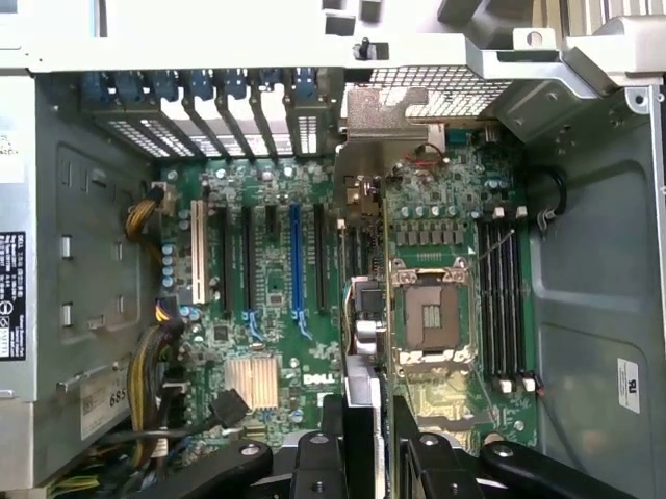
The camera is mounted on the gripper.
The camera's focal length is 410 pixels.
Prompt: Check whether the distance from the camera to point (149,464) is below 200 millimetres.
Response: Nope

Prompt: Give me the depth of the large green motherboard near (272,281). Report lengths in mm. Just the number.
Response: 354

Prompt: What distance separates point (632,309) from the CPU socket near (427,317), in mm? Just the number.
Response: 152

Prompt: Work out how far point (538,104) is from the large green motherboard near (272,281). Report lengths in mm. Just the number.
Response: 240

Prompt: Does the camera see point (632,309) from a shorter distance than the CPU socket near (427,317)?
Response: Yep

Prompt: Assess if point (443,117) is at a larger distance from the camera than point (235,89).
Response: Yep

